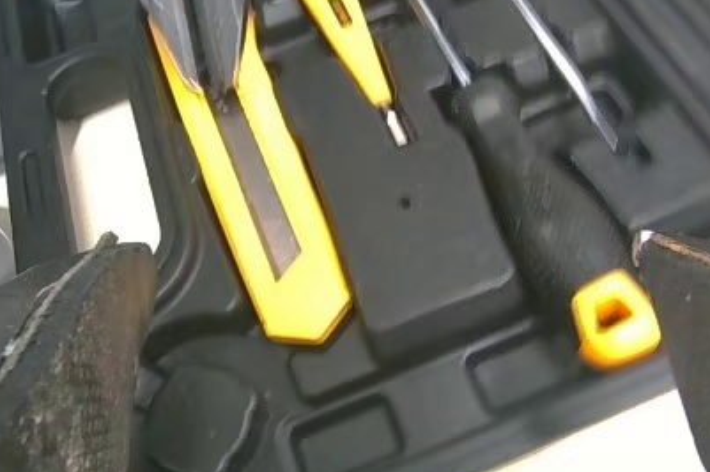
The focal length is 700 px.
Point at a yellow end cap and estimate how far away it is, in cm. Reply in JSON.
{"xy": [613, 315], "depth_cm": 16.6}
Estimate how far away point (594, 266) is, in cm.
16.9
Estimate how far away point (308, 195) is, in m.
0.195
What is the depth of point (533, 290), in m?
0.175
